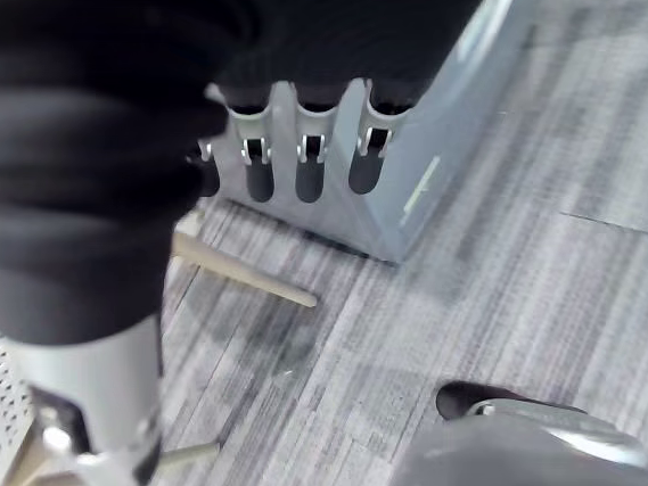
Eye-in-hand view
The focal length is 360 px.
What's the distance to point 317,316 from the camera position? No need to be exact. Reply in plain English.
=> That's 652mm.
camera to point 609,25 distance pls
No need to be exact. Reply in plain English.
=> That's 654mm.
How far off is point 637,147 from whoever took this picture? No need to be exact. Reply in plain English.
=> Approximately 575mm.
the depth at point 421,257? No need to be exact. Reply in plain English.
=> Maybe 625mm.
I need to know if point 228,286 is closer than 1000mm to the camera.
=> yep
